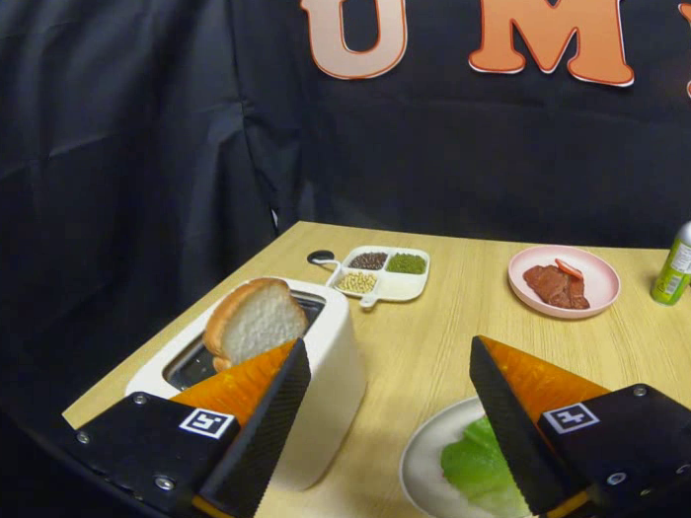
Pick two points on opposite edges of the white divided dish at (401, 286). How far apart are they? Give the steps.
Real size ≈ 16.9 cm
Opposite edges: (330, 276), (427, 276)
Size in pixels = 427 - 330 = 97 px
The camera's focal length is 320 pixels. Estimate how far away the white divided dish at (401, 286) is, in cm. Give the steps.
Distance = focal length · real size / size in pixels = 320 · 16.9 / 97 = 55.8 cm
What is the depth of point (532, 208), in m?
0.74
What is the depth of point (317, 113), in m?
0.88
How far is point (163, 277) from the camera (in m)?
0.73
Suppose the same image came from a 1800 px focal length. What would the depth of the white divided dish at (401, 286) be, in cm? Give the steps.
Distance = focal length · real size / size in pixels = 1800 · 16.9 / 97 = 313.6 cm
